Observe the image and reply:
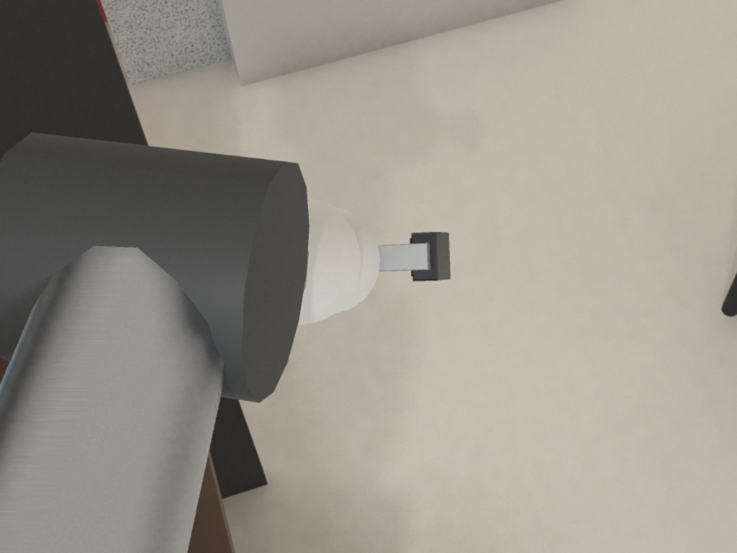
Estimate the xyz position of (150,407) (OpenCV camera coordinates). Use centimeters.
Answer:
(-6.5, 3.9, 29.8)

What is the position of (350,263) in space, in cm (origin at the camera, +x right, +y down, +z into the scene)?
(-0.9, -0.7, 49.5)

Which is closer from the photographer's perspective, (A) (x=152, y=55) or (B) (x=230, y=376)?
(B) (x=230, y=376)

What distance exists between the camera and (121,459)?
28.1 centimetres

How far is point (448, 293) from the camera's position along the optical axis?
177.0cm

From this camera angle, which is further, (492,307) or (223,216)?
(492,307)

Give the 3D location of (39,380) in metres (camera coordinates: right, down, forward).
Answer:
(-0.097, 0.031, 0.297)

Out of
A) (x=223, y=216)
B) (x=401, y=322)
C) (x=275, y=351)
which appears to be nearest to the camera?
(x=223, y=216)

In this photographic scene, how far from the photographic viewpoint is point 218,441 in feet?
4.669

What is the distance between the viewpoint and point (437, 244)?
0.549m

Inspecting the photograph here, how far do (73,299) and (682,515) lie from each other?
137.4 cm

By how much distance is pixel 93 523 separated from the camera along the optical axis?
26.5cm

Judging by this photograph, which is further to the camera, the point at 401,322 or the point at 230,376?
the point at 401,322

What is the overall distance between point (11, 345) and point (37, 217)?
0.167 feet

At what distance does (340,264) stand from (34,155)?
16.7 centimetres

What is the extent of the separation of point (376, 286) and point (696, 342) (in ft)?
1.823

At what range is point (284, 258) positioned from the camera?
0.380 meters

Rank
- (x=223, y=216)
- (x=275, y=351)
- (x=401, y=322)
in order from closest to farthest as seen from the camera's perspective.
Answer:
(x=223, y=216)
(x=275, y=351)
(x=401, y=322)

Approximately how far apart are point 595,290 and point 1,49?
1.200 metres

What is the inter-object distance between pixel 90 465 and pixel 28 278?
95 millimetres

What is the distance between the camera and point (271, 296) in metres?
0.368

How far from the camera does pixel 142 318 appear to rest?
1.044 ft

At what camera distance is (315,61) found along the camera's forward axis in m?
2.093
